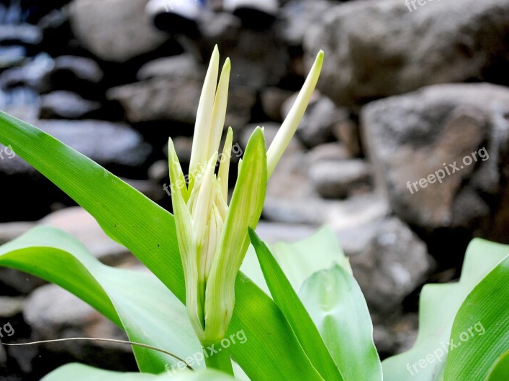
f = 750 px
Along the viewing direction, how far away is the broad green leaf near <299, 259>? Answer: 42.1 centimeters
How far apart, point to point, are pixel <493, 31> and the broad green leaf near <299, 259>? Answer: 43.5 centimeters
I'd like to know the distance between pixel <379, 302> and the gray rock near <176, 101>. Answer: 62.2 centimeters
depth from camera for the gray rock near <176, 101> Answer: 121.7 centimeters
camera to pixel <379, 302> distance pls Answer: 69.2 centimeters
